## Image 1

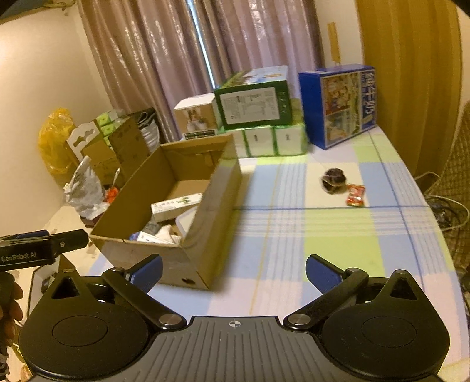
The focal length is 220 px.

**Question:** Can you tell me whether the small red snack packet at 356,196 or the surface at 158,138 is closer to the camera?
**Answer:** the small red snack packet at 356,196

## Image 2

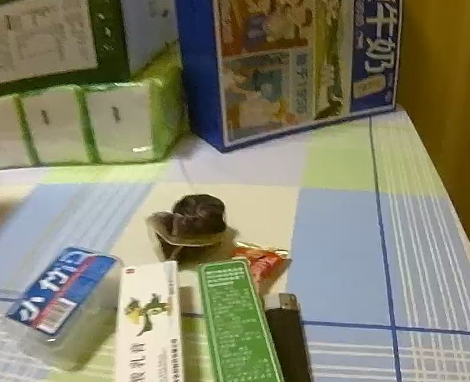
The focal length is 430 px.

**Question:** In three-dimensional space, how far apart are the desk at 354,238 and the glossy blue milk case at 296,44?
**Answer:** 24.9 cm

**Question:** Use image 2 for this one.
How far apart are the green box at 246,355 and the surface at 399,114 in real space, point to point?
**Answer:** 51.8 cm

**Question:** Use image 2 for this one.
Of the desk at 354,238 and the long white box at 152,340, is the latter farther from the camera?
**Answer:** no

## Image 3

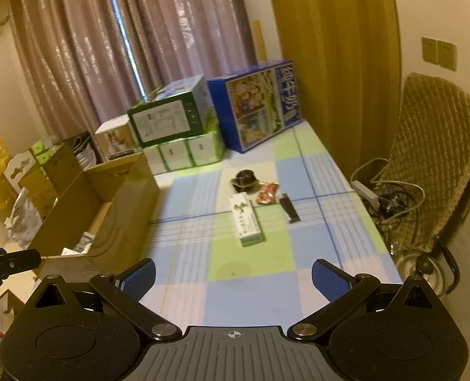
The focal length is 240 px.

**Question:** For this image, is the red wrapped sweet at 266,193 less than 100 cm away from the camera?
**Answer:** yes

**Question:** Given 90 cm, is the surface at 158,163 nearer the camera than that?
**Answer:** yes

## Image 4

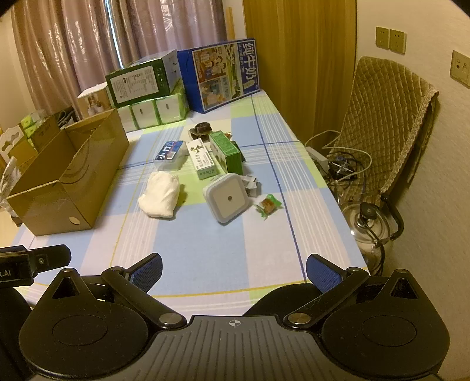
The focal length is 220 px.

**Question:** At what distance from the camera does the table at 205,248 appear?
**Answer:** 33.7 cm

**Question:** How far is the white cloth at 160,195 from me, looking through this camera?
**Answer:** 38.7 cm

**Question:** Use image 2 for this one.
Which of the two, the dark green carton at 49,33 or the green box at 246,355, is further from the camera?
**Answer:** the dark green carton

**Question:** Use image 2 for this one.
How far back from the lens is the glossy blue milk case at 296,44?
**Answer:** 49.2 cm

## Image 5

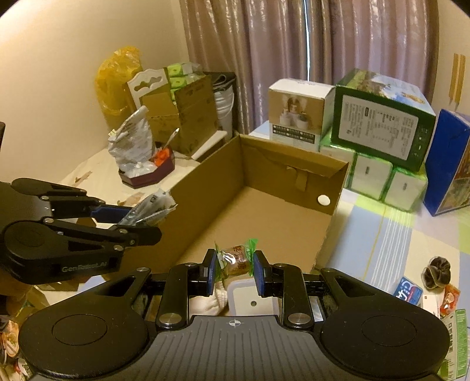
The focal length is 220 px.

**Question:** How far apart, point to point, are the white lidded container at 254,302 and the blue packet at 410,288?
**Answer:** 25.1 cm

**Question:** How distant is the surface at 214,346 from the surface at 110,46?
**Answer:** 182.7 cm

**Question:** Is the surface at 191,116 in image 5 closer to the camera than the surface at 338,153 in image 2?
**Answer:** no

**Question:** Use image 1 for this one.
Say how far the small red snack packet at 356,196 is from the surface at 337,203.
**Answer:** 4.9 cm

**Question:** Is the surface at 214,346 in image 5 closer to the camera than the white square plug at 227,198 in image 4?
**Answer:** yes

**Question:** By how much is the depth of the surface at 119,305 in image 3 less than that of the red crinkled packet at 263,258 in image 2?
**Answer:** 26.1 cm

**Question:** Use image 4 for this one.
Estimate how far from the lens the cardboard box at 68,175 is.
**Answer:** 31.8 cm

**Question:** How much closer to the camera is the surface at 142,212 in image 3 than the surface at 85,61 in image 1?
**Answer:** 87.9 cm

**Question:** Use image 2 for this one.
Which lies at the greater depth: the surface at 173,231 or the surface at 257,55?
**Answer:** the surface at 257,55

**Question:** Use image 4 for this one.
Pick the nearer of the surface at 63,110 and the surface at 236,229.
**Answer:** the surface at 236,229

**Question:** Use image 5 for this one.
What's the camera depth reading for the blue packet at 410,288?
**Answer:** 24.2 cm

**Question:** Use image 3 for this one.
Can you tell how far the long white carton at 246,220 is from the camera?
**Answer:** 46.1 cm

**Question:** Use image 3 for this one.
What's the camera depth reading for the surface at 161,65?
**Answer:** 146.8 cm

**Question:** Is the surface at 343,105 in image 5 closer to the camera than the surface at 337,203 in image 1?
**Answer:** yes

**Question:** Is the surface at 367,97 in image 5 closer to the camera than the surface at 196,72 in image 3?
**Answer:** yes

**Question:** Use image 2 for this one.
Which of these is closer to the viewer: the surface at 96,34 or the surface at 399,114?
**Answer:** the surface at 96,34

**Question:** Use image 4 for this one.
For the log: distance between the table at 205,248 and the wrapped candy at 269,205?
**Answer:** 12.7 cm

